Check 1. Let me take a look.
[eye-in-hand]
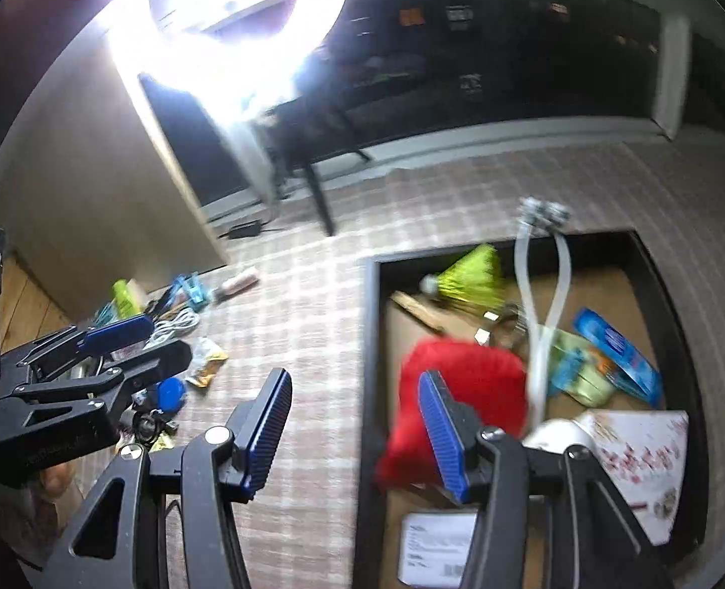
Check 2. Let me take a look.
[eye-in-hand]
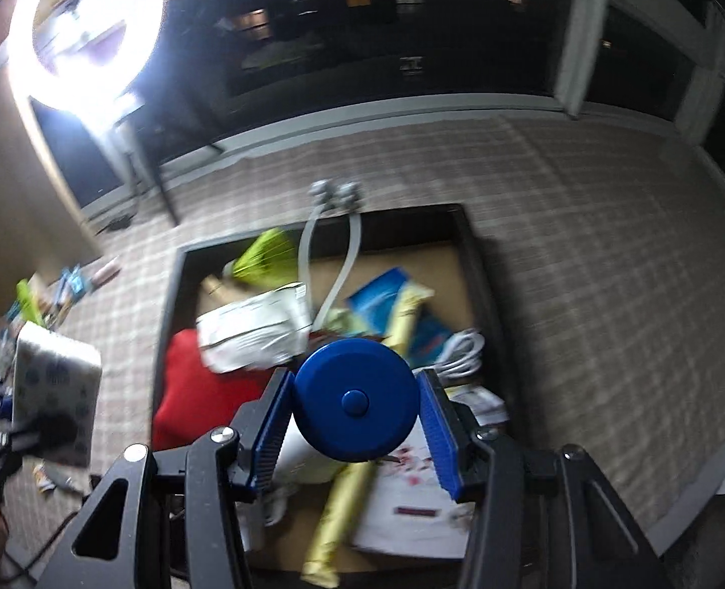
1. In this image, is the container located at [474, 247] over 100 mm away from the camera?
Yes
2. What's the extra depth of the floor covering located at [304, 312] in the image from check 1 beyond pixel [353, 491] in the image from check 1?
Roughly 116 mm.
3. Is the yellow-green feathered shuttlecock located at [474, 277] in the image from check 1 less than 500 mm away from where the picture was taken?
Yes
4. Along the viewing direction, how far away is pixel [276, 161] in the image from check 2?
408 mm from the camera.
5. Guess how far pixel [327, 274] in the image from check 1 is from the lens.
Roughly 359 mm.
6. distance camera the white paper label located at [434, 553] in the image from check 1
About 152 mm from the camera.
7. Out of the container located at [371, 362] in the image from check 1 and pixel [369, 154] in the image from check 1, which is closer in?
The container located at [371, 362] in the image from check 1, I think.
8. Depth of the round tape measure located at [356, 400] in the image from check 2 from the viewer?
The round tape measure located at [356, 400] in the image from check 2 sits about 105 mm away.
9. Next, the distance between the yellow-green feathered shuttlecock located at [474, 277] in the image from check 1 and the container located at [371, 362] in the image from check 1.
approx 112 mm
